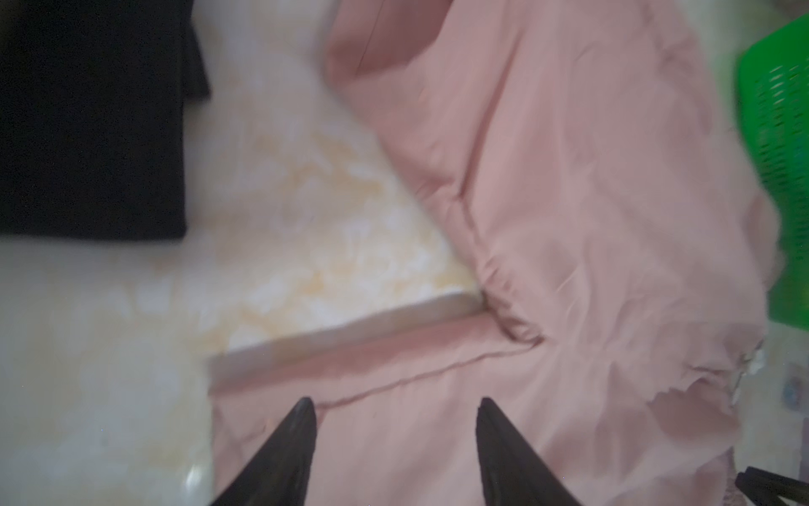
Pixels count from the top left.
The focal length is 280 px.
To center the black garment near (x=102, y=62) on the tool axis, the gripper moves 4.1 inches to the left and 3.9 inches up.
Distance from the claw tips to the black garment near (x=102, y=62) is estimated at 6.2 inches.
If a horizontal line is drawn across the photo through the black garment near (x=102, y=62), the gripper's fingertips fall below it.
